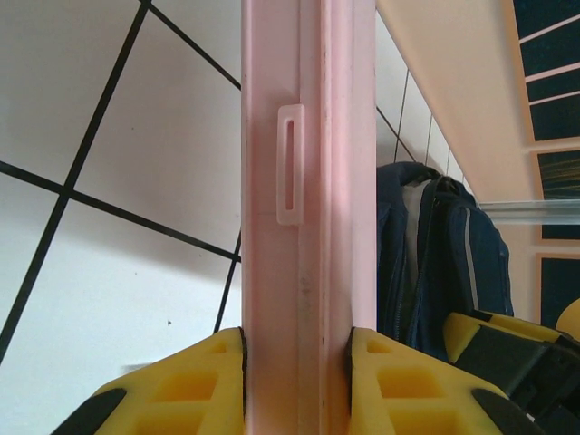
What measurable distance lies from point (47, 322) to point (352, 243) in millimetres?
129

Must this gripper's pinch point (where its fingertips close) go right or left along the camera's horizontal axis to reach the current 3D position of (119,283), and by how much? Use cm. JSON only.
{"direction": "left", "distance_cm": 7.8}

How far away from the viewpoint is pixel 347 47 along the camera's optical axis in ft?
0.264

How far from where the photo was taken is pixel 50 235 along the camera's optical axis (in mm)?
141

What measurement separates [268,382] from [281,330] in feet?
0.041

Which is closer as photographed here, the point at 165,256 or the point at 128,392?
the point at 128,392

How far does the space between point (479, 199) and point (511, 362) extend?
714 millimetres

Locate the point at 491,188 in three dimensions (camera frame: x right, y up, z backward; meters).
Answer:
(0.441, 0.067, -0.772)

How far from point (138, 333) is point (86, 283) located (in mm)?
35

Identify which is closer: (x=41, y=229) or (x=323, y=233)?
(x=323, y=233)

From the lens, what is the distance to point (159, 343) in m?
0.178

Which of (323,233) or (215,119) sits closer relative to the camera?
(323,233)

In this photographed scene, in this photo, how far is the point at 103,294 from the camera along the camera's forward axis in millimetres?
157

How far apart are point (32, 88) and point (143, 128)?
0.151ft

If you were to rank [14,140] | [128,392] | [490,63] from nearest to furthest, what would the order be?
[128,392], [14,140], [490,63]

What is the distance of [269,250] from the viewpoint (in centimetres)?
7.8

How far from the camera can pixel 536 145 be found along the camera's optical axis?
60.0 cm

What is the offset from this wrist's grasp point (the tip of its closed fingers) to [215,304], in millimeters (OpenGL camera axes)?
(-43, -14, -112)

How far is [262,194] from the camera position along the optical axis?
0.260 ft

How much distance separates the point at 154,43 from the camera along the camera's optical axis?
176mm

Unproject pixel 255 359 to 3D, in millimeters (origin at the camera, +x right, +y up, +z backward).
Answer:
(-7, -31, -80)

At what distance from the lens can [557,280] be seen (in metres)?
0.750

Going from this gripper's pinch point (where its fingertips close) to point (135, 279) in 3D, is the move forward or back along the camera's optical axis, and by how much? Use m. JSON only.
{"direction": "forward", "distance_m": 0.075}

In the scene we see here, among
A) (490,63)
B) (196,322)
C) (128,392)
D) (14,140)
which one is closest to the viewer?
(128,392)

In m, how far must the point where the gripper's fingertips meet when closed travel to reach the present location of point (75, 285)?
0.105

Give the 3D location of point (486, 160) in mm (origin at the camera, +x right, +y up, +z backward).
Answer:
(374, 111, -672)

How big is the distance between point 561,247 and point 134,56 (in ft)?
2.967
